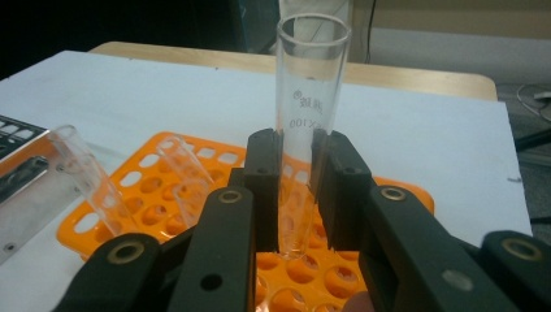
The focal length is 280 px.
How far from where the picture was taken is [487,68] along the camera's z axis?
1.573m

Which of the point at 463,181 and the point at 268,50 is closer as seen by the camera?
the point at 463,181

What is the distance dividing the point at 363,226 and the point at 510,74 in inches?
78.55

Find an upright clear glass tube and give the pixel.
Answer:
(308,111)

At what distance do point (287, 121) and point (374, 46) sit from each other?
69.11 inches

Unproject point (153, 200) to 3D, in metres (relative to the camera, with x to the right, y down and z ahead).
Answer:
(-0.090, 0.033, 0.209)

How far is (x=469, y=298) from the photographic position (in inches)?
1.79

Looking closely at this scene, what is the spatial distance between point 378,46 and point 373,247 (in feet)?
5.813

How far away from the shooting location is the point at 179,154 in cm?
24.6

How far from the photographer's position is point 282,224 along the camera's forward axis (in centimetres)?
10.1

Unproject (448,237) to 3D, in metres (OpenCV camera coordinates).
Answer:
(0.037, 0.017, 0.059)

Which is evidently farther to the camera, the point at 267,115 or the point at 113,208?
the point at 267,115

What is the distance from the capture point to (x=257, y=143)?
3.81 inches

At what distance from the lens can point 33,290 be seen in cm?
22.0

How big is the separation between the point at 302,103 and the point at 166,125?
1.061ft

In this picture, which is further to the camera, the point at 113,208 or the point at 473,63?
the point at 473,63

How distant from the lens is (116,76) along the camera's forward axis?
48.6cm

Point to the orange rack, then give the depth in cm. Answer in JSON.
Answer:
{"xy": [163, 215], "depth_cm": 20.2}

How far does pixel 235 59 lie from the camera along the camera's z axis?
0.532 meters
